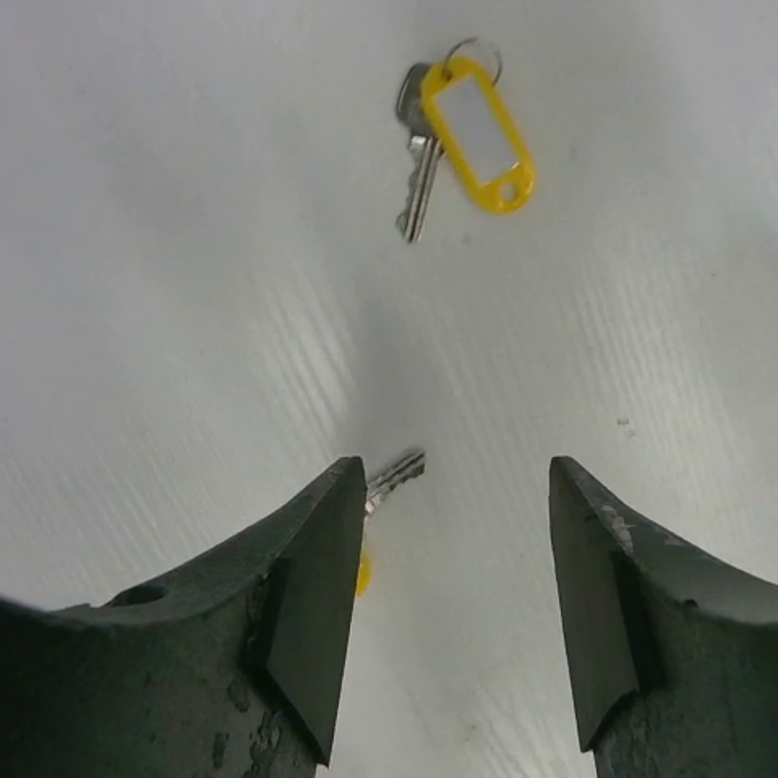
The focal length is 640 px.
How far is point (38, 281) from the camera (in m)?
0.195
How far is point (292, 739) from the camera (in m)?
0.085
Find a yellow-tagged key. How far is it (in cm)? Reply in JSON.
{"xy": [465, 112], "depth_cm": 19.3}
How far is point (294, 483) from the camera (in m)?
0.214
